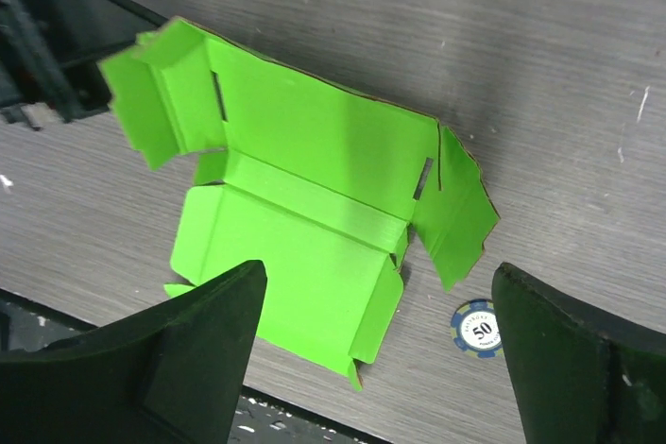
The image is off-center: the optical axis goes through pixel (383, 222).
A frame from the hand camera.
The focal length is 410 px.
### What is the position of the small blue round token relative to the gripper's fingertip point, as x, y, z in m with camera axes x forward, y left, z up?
[0.107, -0.059, -0.047]

